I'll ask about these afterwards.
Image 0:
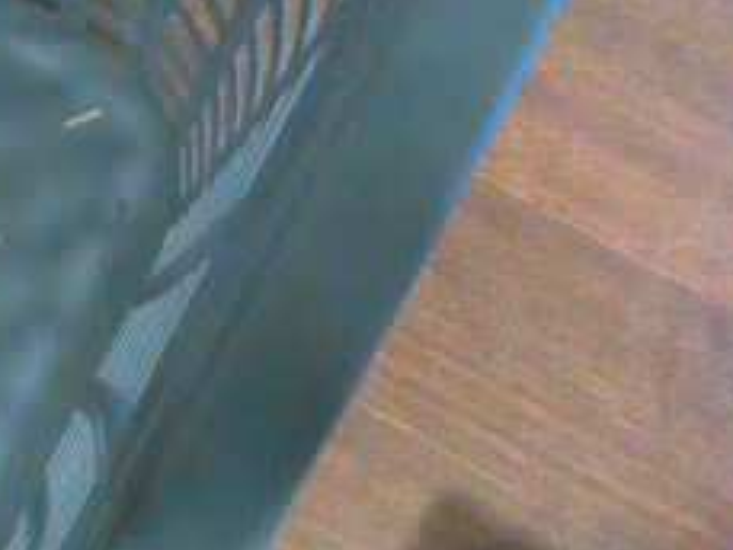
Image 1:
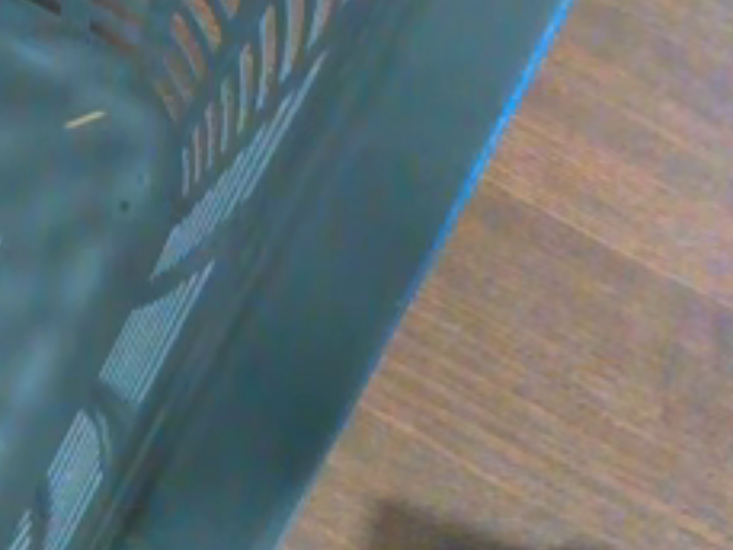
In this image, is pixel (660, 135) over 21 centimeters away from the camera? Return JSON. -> {"result": true}
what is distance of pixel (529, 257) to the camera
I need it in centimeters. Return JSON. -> {"result_cm": 42.4}
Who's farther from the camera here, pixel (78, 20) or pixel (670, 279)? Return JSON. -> {"result": "pixel (670, 279)"}
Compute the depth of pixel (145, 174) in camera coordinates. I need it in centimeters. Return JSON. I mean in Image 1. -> {"result_cm": 37.2}
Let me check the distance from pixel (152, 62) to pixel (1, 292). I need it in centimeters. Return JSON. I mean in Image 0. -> {"result_cm": 9.7}
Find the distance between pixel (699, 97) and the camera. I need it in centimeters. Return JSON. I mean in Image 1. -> {"result_cm": 44.7}
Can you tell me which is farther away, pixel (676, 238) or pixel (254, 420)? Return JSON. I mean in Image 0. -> {"result": "pixel (676, 238)"}
